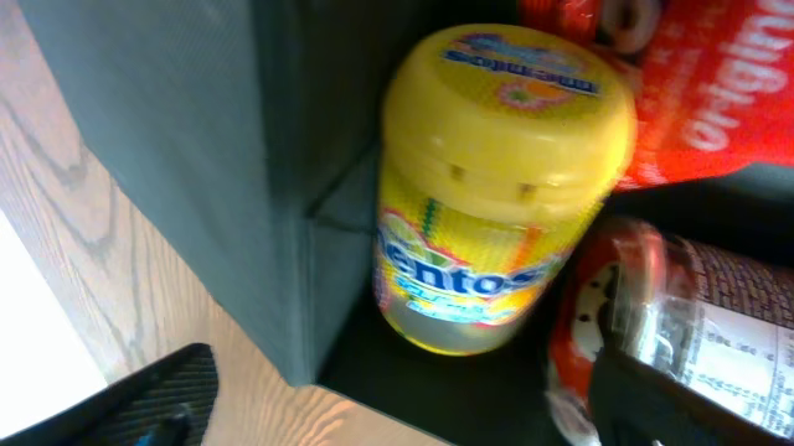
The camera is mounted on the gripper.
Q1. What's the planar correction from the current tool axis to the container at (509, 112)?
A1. 2.1 cm to the right / 5.8 cm up

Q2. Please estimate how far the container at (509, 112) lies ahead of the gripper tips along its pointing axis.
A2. around 0.5 cm

